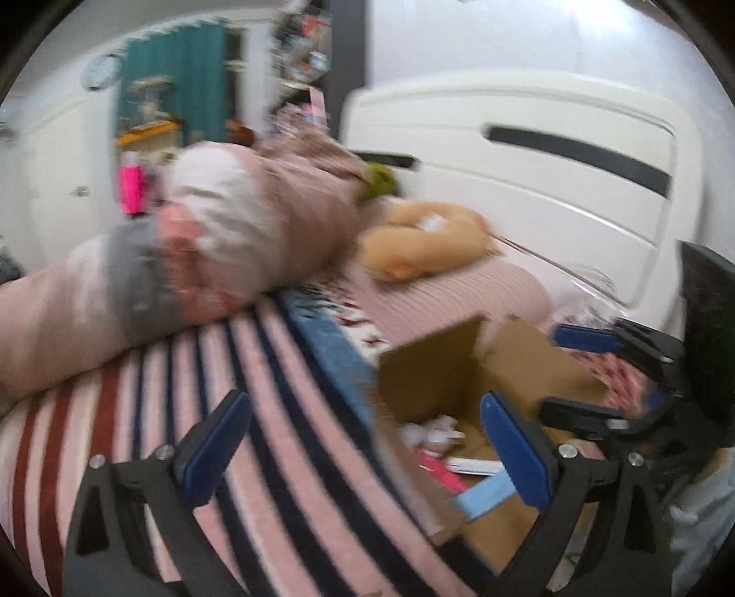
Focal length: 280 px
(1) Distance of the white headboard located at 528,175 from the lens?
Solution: ~56.9 centimetres
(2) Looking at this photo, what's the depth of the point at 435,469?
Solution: ~27.5 centimetres
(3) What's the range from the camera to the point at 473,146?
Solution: ~68.4 centimetres
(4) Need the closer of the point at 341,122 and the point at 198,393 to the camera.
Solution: the point at 198,393
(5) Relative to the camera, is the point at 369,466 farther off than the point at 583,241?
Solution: no
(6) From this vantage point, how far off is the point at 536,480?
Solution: ~6.2 centimetres
